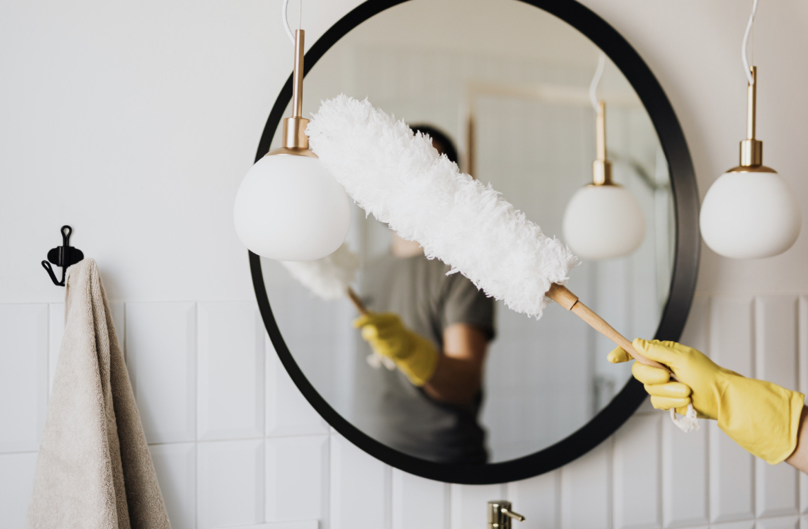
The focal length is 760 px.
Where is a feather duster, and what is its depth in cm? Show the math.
Pixel: (448, 214)
Endpoints: (316, 114), (697, 424)
Size in the image = √((697 - 316)² + (424 - 114)²) = 491 px
True size ≈ 57.0 cm
Distance from the camera = focal length × true size / size in the image = 760 × 57.0 / 491 = 88.2 cm
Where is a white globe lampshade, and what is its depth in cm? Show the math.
Pixel: (291, 209)
Endpoints: (237, 192), (348, 226)
Size in the image = √((348 - 237)² + (226 - 192)²) = 116 px
True size ≈ 13.1 cm
Distance from the camera = focal length × true size / size in the image = 760 × 13.1 / 116 = 85.8 cm
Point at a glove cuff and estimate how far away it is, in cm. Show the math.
Pixel: (761, 418)
Endpoints: (726, 387), (795, 447)
Size in the image = √((795 - 726)² + (447 - 387)²) = 91 px
True size ≈ 12.5 cm
Distance from the camera = focal length × true size / size in the image = 760 × 12.5 / 91 = 104.4 cm
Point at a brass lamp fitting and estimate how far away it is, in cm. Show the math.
Pixel: (295, 121)
Endpoints: (293, 153), (300, 29)
Size in the image = √((300 - 293)² + (153 - 29)²) = 124 px
True size ≈ 14.5 cm
Distance from the camera = focal length × true size / size in the image = 760 × 14.5 / 124 = 88.9 cm
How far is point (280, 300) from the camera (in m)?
1.170
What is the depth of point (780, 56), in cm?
145.5
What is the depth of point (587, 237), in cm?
131.1
